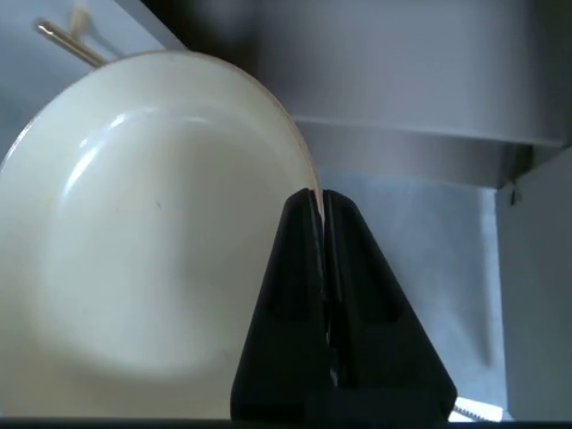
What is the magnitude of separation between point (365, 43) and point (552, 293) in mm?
370

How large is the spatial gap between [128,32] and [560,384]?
20.93 inches

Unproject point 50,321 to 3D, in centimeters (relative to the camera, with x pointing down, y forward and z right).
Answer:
(4.5, 16.6, -10.0)

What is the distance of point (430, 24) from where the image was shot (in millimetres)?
489

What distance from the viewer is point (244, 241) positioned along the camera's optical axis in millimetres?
161

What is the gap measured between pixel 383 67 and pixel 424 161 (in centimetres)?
27.9

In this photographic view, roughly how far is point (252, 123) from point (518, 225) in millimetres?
460

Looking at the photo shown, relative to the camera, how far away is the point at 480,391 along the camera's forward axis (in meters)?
0.78

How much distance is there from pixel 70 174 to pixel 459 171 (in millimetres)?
676

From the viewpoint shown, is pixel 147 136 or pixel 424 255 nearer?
pixel 147 136

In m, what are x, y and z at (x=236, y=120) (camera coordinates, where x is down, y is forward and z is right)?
(-0.040, 0.166, -0.021)

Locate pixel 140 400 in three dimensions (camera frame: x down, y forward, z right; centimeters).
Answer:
(7.4, 15.5, -5.8)

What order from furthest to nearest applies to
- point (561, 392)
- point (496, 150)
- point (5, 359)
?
point (496, 150) → point (561, 392) → point (5, 359)

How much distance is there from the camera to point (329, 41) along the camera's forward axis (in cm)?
52.2

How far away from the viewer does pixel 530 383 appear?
488mm

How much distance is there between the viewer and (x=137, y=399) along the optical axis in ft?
0.51

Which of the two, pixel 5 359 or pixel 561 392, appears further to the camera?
pixel 561 392

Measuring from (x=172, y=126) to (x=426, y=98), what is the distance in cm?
39.1

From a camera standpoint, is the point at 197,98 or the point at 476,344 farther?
the point at 476,344

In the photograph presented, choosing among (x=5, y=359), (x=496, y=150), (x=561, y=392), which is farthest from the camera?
(x=496, y=150)

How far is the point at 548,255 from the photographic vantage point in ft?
1.34

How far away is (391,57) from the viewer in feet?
1.63

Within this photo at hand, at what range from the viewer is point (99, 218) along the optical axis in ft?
0.58
